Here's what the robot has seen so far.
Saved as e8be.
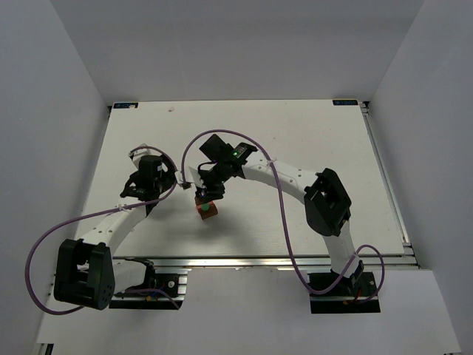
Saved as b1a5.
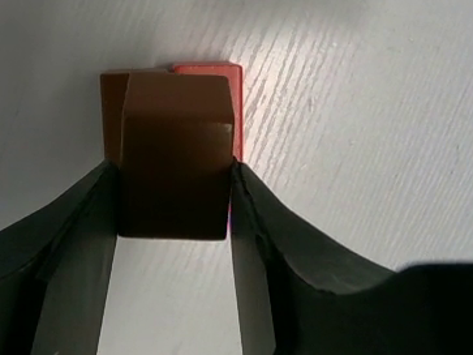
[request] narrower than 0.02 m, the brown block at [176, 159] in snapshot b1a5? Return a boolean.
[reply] false
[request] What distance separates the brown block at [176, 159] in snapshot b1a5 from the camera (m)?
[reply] roughly 0.138 m
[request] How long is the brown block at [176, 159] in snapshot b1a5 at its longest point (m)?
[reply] roughly 0.050 m
